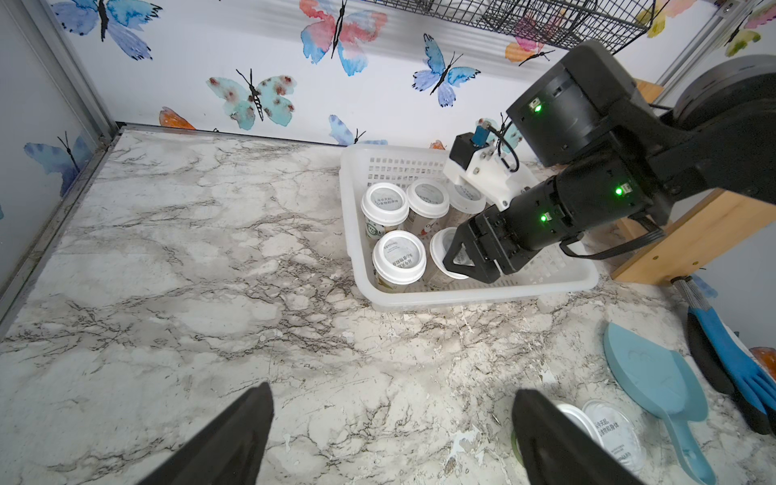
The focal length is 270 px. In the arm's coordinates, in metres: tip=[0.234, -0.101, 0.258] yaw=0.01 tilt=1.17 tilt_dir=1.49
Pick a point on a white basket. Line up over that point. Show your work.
White basket: pixel (553, 273)
Where the gripper would land: (338, 459)
Offset right in the image ≈ 0.289 m
Offset up in the image ≈ 0.212 m
Image right, in the arm's axes = (cos(yaw), sin(yaw)) = (cos(0.01), sin(0.01)) = (1.000, 0.010)
Image up, in the arm's axes = (-sin(yaw), cos(yaw)) = (-0.010, 1.000)
Move = offset right × image right + offset up × image up = 0.289 × (1.000, 0.010) + 0.212 × (-0.010, 1.000) = (0.287, 0.215) m
Target = tip + move = (0.234, -0.101) + (0.287, 0.215) = (0.521, 0.114) m
Distance to move = √(0.287² + 0.215²) = 0.359 m
Lined up already (within 0.02 m)? 0.359 ≥ 0.02, so no
